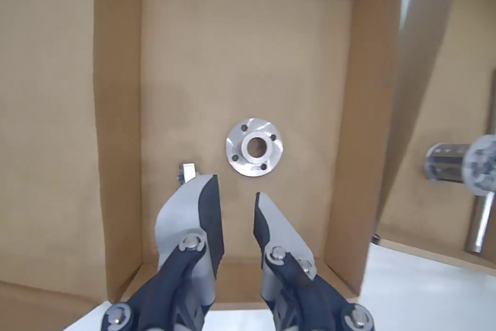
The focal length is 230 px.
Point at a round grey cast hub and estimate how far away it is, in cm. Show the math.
Pixel: (253, 147)
Endpoints: (239, 122), (268, 172)
Span in pixels = sqrt((268 - 239)**2 + (172 - 122)**2) = 58 px
Physical span ~ 5.6 cm
Distance from the camera = focal length * physical span / span in pixels = 230 * 5.6 / 58 = 22.2 cm
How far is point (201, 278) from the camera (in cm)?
9.4
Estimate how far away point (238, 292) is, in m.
0.209
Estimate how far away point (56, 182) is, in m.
0.167
